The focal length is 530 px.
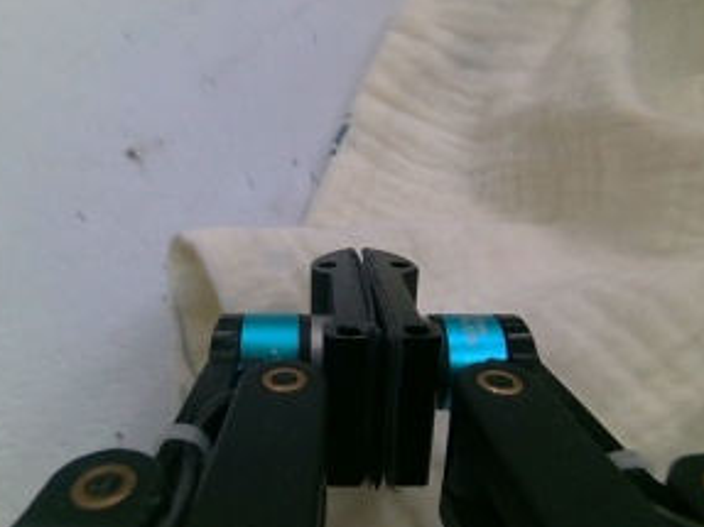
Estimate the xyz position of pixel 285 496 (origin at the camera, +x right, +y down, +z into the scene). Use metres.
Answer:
(-0.007, 0.024, 0.053)

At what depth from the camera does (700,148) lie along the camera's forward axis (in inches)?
7.28

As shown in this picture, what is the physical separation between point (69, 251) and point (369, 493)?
0.107 metres

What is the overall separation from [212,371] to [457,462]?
0.038 m

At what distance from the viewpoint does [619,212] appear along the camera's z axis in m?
0.183

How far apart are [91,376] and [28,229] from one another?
0.171 feet

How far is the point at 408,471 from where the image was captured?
8.2cm

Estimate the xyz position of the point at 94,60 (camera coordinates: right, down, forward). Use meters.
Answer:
(-0.095, -0.075, 0.189)

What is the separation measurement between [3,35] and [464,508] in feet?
0.720

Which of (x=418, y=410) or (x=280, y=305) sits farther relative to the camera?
(x=280, y=305)

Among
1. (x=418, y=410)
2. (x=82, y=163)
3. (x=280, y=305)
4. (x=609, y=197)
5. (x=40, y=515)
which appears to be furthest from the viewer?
(x=609, y=197)

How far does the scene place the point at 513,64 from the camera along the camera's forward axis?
21.3 centimetres

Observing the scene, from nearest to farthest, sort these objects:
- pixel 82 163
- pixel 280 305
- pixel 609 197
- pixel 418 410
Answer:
1. pixel 418 410
2. pixel 280 305
3. pixel 82 163
4. pixel 609 197

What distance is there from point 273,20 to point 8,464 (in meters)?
0.181

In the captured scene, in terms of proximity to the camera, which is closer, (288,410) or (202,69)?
(288,410)

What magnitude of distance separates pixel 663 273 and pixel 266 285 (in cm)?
11.7

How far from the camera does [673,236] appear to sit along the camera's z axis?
17.8 cm

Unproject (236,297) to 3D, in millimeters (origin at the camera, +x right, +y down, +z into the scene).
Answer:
(-30, 9, 135)

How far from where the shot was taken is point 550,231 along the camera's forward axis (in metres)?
0.179

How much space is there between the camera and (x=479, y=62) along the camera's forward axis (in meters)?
0.214

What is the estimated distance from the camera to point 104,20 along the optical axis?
200mm

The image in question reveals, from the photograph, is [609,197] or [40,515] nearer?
[40,515]

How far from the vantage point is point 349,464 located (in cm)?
8.1
